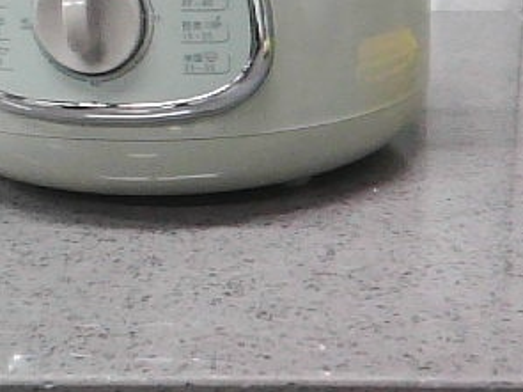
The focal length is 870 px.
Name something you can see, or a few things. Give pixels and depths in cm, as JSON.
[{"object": "pale green electric cooking pot", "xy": [80, 31], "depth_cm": 29.7}]
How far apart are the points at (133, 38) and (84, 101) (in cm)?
3.1
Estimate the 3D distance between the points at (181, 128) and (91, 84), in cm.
3.6
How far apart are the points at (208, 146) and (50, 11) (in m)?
0.073
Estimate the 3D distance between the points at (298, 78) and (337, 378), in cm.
13.6
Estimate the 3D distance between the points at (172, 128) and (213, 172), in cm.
2.4
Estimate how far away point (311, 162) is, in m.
0.361
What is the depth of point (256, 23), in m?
0.320
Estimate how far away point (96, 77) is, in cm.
31.4
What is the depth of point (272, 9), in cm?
32.7
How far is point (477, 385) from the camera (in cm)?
25.2
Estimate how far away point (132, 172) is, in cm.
33.8
